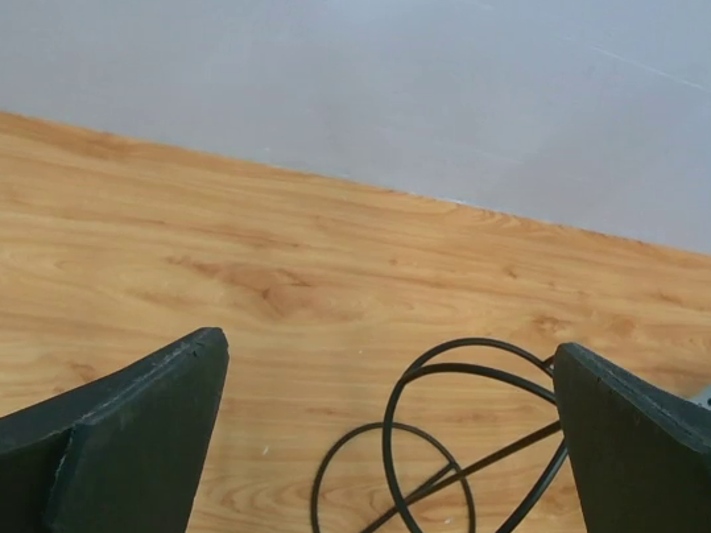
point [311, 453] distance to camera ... 0.46 metres
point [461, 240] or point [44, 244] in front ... point [44, 244]
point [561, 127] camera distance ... 0.58 metres
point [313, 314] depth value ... 0.53 metres
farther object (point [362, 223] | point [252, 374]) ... point [362, 223]
